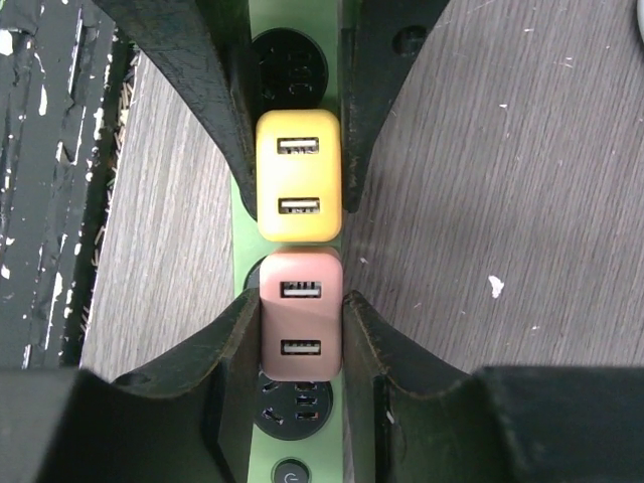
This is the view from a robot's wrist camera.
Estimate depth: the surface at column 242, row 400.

around 110 mm

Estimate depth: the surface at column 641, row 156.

around 199 mm

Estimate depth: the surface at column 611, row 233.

around 201 mm

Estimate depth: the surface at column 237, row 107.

around 117 mm

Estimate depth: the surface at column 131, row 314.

around 215 mm

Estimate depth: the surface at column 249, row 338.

around 116 mm

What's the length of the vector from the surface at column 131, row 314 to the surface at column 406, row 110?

around 166 mm

